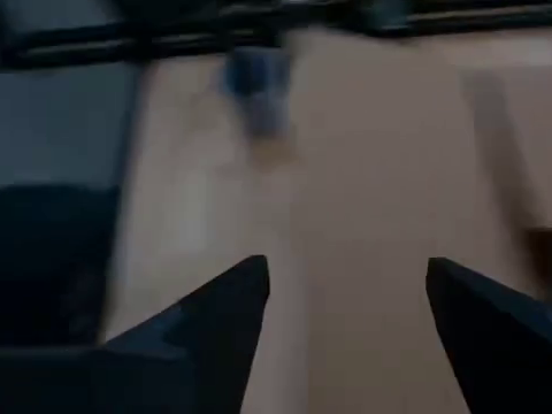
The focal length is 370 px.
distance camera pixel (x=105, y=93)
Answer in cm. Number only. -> 66.6
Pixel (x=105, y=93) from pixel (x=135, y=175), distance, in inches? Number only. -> 7.4
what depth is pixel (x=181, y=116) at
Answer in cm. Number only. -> 61.9
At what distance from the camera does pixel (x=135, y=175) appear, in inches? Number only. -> 22.8
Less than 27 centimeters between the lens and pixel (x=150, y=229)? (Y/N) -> N
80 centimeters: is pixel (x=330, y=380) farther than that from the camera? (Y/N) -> N
